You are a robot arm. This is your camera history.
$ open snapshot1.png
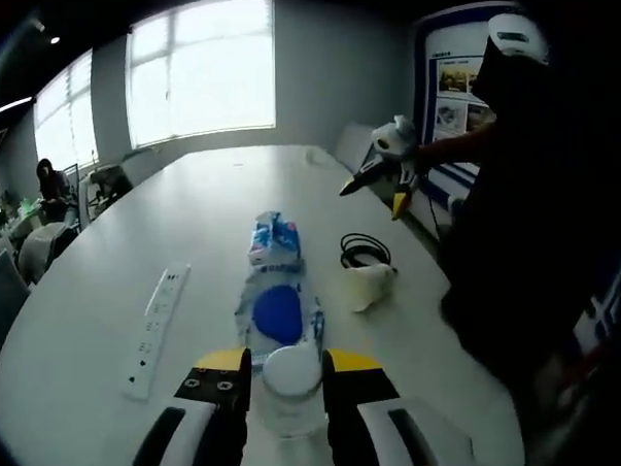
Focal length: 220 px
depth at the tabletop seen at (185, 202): 72 cm
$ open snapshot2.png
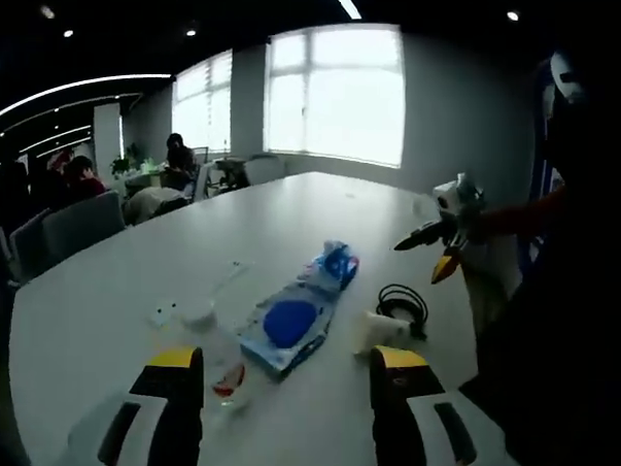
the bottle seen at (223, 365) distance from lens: 27 cm
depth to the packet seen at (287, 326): 35 cm
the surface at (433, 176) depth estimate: 200 cm
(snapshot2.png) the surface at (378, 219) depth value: 89 cm
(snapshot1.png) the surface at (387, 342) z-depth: 29 cm
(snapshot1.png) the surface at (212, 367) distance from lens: 7 cm
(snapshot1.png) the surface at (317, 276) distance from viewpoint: 42 cm
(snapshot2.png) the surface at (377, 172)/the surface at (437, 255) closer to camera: the surface at (437, 255)
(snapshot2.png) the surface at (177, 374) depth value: 6 cm
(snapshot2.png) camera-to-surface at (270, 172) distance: 174 cm
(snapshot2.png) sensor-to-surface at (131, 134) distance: 411 cm
